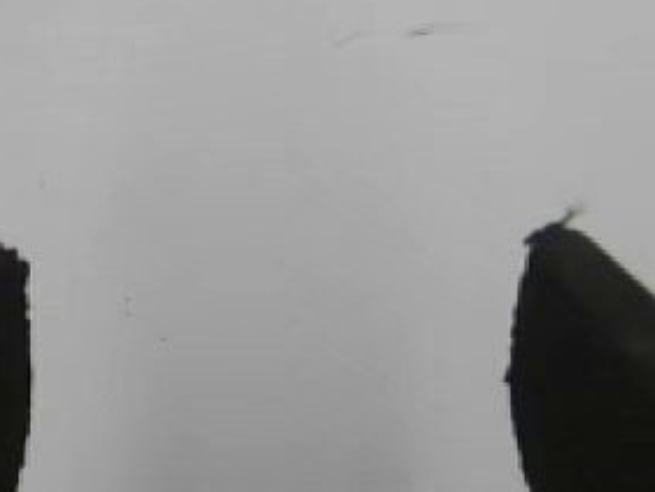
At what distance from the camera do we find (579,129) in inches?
15.84

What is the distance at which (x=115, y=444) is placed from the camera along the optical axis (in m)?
0.334

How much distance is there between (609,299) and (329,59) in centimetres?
30.5

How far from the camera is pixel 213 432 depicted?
0.340 m

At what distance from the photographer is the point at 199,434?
0.339m

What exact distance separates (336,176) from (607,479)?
28.5cm

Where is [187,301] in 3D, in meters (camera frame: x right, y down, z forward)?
(-0.043, 0.017, 0.355)

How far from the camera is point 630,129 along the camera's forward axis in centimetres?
40.5

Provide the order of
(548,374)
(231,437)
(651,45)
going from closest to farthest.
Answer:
(548,374)
(231,437)
(651,45)

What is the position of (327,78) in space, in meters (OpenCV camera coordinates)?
(0.000, -0.058, 0.396)

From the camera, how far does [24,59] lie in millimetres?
381

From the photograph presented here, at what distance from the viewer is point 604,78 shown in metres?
0.413

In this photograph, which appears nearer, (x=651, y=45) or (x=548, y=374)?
(x=548, y=374)

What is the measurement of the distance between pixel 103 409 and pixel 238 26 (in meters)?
0.142

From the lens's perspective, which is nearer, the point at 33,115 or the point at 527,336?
the point at 527,336

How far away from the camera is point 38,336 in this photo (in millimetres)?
343

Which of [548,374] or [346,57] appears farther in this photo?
[346,57]

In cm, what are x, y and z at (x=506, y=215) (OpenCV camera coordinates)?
(5.9, -1.0, 38.4)

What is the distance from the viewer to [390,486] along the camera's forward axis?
341 mm

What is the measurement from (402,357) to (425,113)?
0.089 meters

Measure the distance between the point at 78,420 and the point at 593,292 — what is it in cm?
25.4

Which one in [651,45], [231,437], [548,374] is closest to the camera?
[548,374]

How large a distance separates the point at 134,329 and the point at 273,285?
1.78 inches
